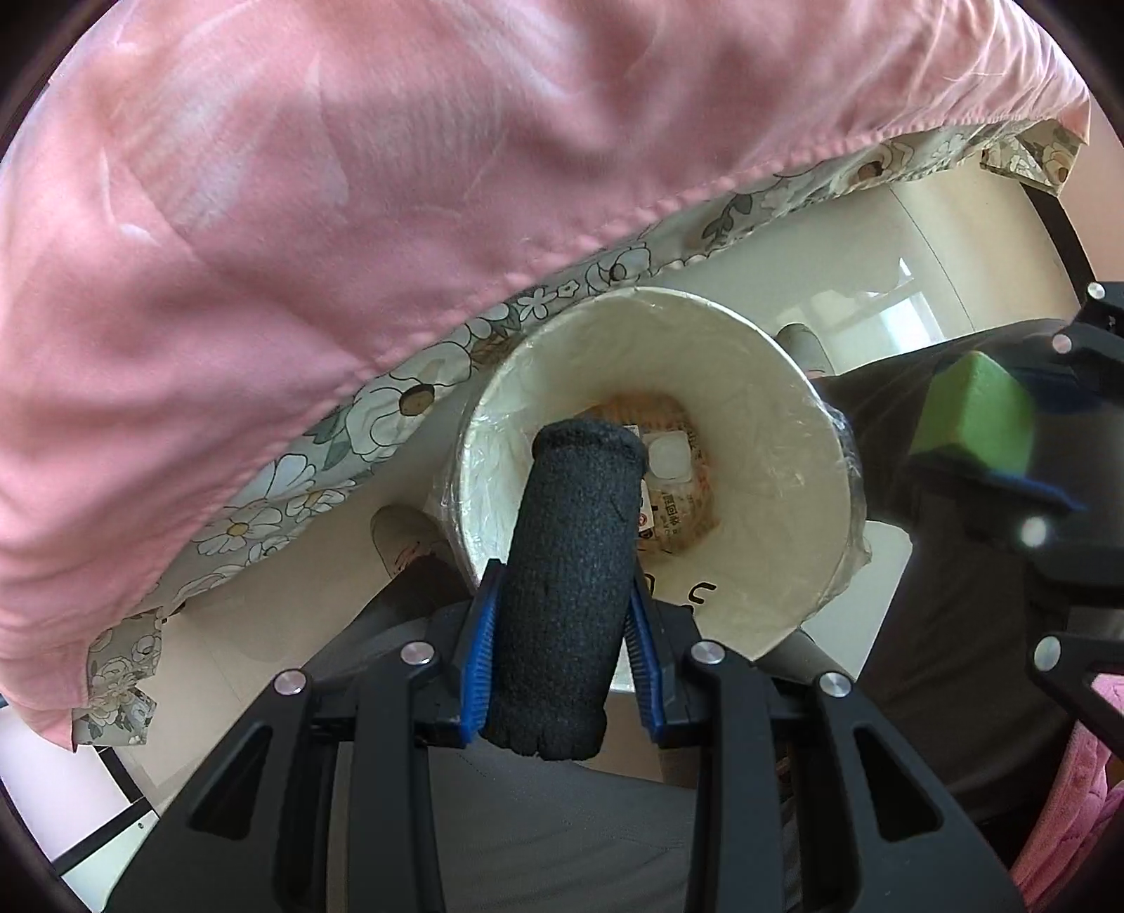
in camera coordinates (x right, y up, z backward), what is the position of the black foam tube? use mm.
1, -22, -96

